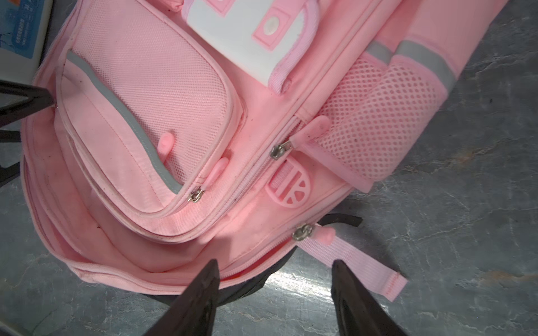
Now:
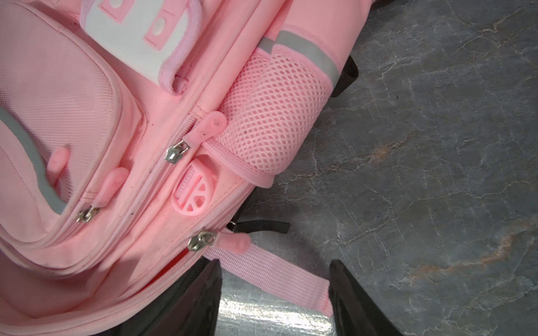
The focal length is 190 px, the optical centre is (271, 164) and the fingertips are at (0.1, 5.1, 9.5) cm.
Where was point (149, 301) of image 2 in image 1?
[253, 275]
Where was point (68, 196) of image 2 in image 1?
[181, 179]
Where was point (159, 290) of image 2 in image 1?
[262, 267]
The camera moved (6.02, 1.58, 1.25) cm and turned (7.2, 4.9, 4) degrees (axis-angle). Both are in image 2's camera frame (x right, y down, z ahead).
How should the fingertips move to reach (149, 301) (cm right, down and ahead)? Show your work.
Same point in image 1: (253, 275)
Lens distortion: small
Corrected for the turn = (253, 275) rotated by (-7.2, -4.9, -4) degrees = (244, 313)
Shift in x = 244 − 149 = 95 px
Pixels from centre = 244 − 271 = -27 px
Depth = (focal length × move right − pixels from centre × move ahead) / shift = (190 × 6.02 − (-27) × 1.25) / 95 = (1143.8 − (-33.75)) / 95 = 1177.55 / 95 = 12.4 cm
Right of the camera ≈ -8.1 cm
Down from the camera ≈ 8.4 cm
From the fingertips = (right, down, depth) − fingertips = (-8.1, 8.4, 12.4) − (0.1, 5.1, 9.5) = (-8.2, 3.3, 2.9) cm
Between the fingers? no
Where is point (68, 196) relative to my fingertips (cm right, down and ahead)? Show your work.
Same point in image 1: (181, 179)
Lens distortion: small
Corrected for the turn = (181, 179) rotated by (-7.2, -4.9, -4) degrees = (160, 212)
Shift in x = 160 − 68 = 92 px
Pixels from centre = 160 − 271 = -111 px
Depth = (focal length × move right − pixels from centre × move ahead) / shift = (190 × 6.02 − (-111) × 1.25) / 92 = (1143.8 − (-138.75)) / 92 = 1282.55 / 92 = 13.9 cm
Right of the camera ≈ -15.0 cm
Down from the camera ≈ 2.3 cm
From the fingertips = (right, down, depth) − fingertips = (-15.0, 2.3, 13.9) − (0.1, 5.1, 9.5) = (-15.1, -2.8, 4.4) cm
Between the fingers? no
